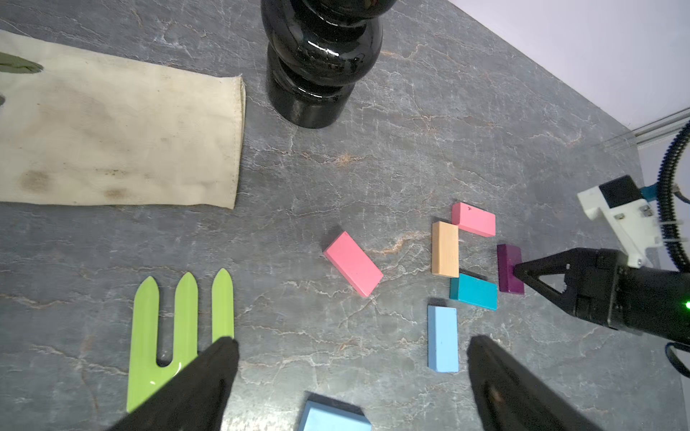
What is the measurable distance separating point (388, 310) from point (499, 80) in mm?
429

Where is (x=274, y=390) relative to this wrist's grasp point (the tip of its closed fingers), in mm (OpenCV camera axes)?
(-63, 93, 113)

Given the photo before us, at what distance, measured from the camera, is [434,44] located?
388 mm

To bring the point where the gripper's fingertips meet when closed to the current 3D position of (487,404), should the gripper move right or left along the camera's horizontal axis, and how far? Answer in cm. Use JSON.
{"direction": "right", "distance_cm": 4.7}

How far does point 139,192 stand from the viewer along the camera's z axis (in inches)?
7.80

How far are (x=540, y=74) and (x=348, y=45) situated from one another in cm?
51.0

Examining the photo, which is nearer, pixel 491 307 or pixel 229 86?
pixel 229 86

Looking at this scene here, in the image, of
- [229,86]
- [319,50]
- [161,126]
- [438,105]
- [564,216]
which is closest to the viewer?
[319,50]

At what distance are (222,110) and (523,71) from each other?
0.544m

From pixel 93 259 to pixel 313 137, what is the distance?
0.699 feet

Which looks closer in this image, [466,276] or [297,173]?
[297,173]

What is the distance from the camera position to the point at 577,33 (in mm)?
443

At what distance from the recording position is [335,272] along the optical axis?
0.819 ft

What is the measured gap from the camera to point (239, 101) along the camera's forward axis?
24.3 centimetres

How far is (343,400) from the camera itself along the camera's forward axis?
0.738ft

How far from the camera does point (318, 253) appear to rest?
248 millimetres

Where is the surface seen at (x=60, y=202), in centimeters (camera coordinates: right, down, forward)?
(-21.4, -0.7, 18.0)

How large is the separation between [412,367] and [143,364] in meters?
0.238

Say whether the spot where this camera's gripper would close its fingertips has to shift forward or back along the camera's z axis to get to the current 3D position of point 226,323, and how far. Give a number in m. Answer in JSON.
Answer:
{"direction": "forward", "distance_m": 0.107}

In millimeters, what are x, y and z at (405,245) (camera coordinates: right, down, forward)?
(70, 37, 286)

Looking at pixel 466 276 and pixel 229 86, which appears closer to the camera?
pixel 229 86

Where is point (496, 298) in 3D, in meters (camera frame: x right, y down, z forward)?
(0.185, 0.100, 0.299)

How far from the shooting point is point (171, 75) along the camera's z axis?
23.2 cm

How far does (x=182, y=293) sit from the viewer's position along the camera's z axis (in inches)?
7.77

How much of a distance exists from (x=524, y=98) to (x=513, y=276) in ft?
1.067

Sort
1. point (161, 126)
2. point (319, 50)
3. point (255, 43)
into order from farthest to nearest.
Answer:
point (255, 43), point (161, 126), point (319, 50)

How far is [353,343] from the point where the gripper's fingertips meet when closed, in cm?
16.1
